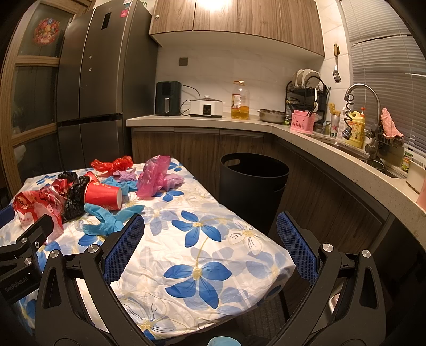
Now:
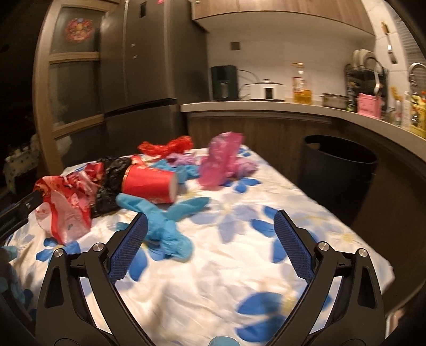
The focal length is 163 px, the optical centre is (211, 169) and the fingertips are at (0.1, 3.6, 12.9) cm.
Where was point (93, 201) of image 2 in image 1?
[62, 210]
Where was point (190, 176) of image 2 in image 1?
[131, 189]
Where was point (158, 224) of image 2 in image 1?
[111, 223]
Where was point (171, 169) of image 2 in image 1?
[117, 184]
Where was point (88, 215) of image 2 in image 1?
[61, 220]
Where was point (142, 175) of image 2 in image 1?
[97, 190]
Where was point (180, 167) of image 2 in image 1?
[123, 182]
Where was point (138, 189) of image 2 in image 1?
[95, 200]
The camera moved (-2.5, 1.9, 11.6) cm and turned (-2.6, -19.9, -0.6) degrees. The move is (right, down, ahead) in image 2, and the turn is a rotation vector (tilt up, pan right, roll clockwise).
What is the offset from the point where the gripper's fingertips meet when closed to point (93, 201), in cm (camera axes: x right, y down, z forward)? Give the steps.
In image 1: (62, 210)
Lens distortion: too large to triangulate
Estimated depth ≈ 23.7 cm
Right of the camera ≈ -21.7 cm
Down from the camera ≈ 5.9 cm
Offset = (right, down, depth) − fingertips = (-21.7, 5.9, 23.7) − (0.1, 3.6, 12.9) = (-21.8, 2.3, 10.8) cm
Between the fingers? no
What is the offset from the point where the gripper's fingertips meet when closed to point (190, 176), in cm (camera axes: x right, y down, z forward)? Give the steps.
In image 1: (131, 189)
Lens distortion: small
Corrected for the turn = (131, 189) rotated by (2.6, 19.9, 0.6) degrees = (193, 179)
Parallax in x = 193 − 190 = 3 px, too small to triangulate
Estimated depth ≈ 33.7 cm
Right of the camera ≈ -4.4 cm
Down from the camera ≈ 1.6 cm
Offset = (right, down, depth) − fingertips = (-4.4, 1.6, 33.7) − (0.1, 3.6, 12.9) = (-4.5, -2.0, 20.8) cm
Between the fingers? no
